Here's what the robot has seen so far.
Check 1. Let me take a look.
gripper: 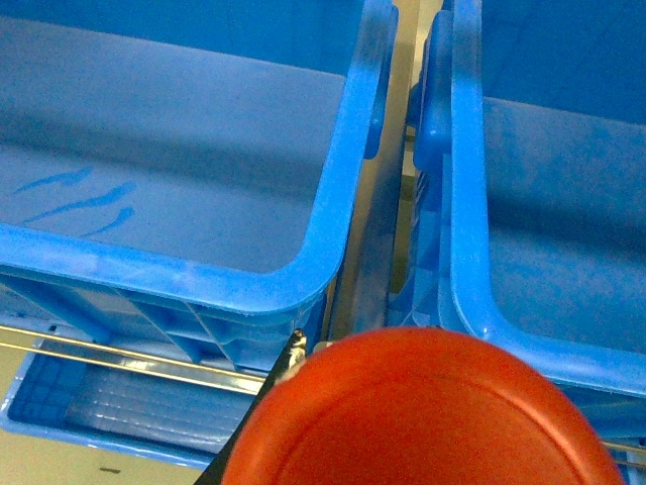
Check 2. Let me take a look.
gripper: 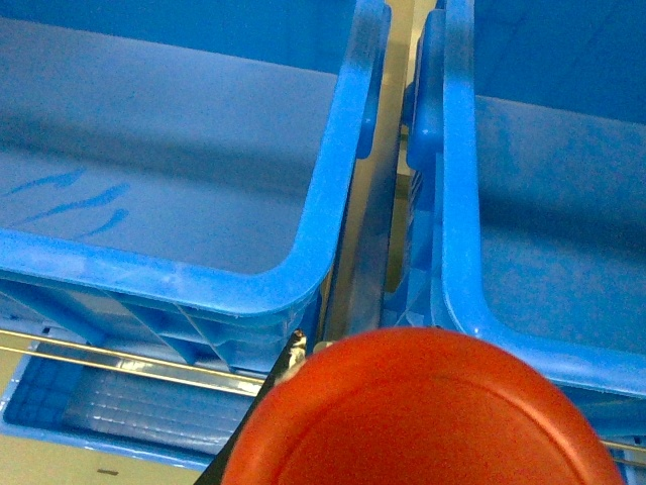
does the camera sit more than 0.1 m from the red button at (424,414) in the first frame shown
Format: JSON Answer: {"estimate": false}
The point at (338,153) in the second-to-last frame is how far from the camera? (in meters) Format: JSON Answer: {"estimate_m": 0.163}
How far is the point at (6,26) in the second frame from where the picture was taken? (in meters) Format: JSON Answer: {"estimate_m": 0.412}
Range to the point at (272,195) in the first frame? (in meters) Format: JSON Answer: {"estimate_m": 0.346}
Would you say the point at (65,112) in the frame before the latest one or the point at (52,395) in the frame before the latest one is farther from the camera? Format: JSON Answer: {"estimate": "point at (52,395) in the frame before the latest one"}
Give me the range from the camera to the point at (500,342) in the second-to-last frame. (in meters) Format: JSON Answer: {"estimate_m": 0.134}
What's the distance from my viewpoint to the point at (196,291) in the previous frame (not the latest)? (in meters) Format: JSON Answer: {"estimate_m": 0.132}
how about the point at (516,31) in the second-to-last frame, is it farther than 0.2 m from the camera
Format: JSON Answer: {"estimate": true}
